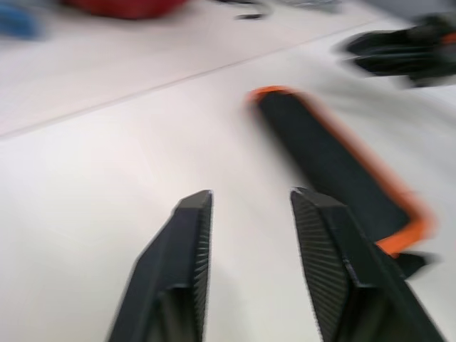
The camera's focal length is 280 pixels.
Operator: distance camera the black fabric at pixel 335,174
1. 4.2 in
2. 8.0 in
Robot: 2. 8.0 in
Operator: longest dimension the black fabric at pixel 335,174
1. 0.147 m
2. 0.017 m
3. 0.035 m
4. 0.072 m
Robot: 1. 0.147 m
